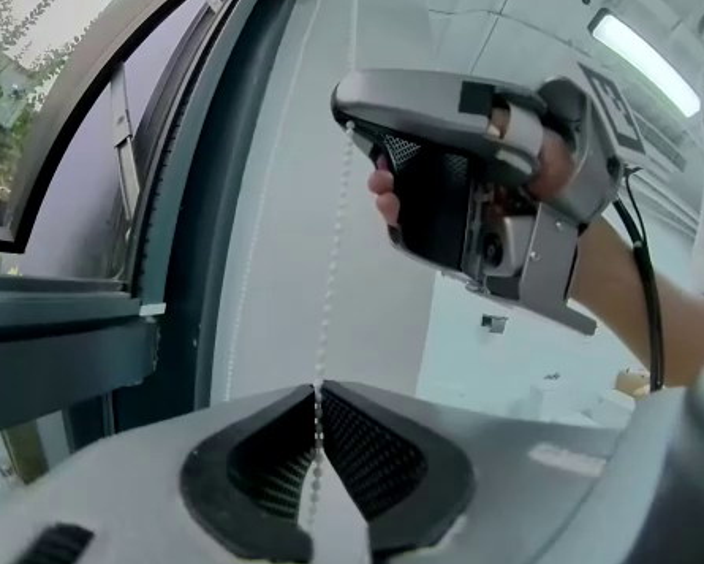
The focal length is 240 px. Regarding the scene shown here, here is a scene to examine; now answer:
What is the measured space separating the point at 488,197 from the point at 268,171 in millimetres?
226

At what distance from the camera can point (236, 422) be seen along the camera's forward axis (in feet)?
0.221

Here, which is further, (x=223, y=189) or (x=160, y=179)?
(x=223, y=189)

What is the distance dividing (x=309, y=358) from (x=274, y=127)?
0.277m

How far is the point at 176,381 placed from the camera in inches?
8.08

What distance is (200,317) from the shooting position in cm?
20.9

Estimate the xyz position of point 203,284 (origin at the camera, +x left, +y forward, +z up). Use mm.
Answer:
(148, 210, -3)

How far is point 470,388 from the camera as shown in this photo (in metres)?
1.684

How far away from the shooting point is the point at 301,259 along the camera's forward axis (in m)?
0.244

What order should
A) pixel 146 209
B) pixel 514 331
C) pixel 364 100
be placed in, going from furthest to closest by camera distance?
pixel 514 331 → pixel 146 209 → pixel 364 100

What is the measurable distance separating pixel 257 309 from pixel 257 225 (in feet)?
0.309

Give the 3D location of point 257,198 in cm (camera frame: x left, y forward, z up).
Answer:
(10.6, 24.7, 9.6)

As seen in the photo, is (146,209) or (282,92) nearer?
(146,209)

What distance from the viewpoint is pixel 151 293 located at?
0.170m

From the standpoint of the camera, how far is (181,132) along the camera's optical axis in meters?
0.168

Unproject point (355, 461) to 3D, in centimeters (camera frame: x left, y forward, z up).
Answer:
(-0.4, 8.4, -7.2)

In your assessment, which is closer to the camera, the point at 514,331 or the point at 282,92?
the point at 282,92

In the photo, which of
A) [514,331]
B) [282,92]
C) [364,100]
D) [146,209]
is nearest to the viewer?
[364,100]

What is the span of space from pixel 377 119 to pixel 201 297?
218 mm

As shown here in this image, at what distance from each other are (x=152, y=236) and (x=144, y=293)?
5.3 cm

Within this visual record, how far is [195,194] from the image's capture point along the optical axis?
210 millimetres

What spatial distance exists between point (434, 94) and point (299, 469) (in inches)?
6.82

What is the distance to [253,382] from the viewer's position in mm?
239
